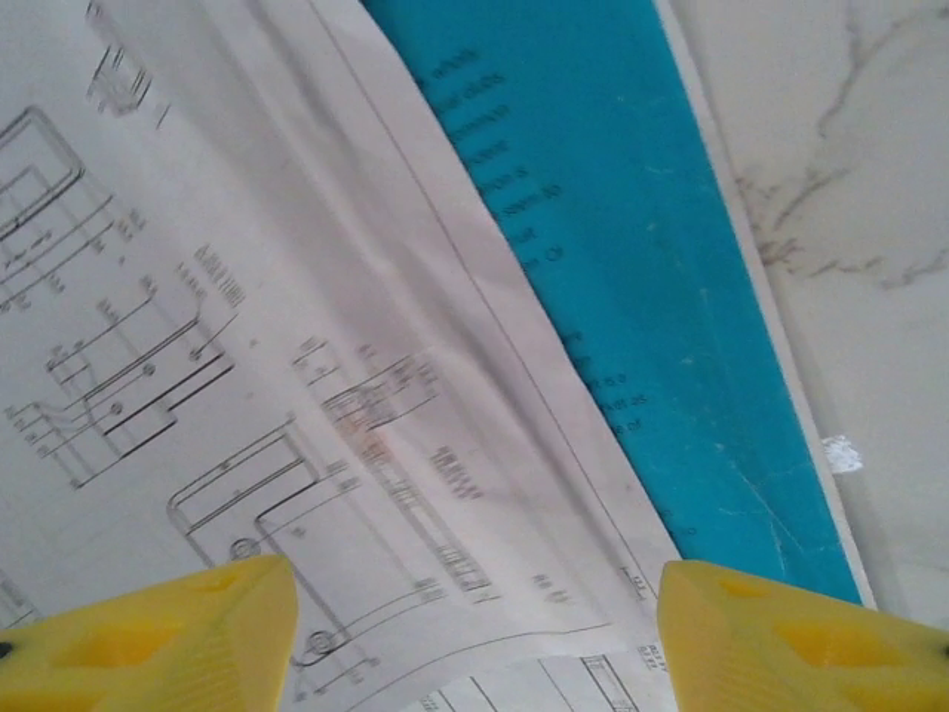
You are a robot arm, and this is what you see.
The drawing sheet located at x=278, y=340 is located 99 mm from the end effector's fingertips.
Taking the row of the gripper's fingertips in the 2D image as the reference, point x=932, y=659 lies below it.
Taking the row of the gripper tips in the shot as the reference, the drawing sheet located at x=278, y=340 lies above it.
